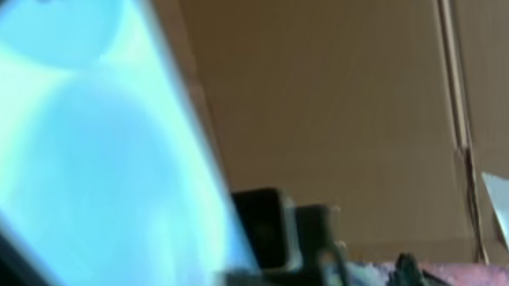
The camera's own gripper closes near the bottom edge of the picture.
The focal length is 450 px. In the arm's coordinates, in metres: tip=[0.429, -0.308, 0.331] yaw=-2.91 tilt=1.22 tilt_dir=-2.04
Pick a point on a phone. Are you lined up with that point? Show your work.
Phone: at (73, 58)
Where the gripper would land if it went straight down: left of the image
Error right in the image ~ -0.036 m (measured parallel to the ground, though from here the point appears right of the landing spot)
Error up in the image ~ 0.038 m
Image right, in the arm's axes = (cos(yaw), sin(yaw)) = (cos(-2.91), sin(-2.91)) = (-0.973, -0.230)
Image up, in the arm's axes = (-sin(yaw), cos(yaw)) = (0.230, -0.973)
Move = error right * image right + error up * image up = -0.036 * (-0.973, -0.230) + 0.038 * (0.230, -0.973) = (0.044, -0.029) m
Target = tip + move = (0.429, -0.308) + (0.044, -0.029) = (0.473, -0.337) m
Length of the move = sqrt(0.044**2 + (-0.029)**2) = 0.053 m
Lined up (within 0.02 m)? 0.053 >= 0.02, so no
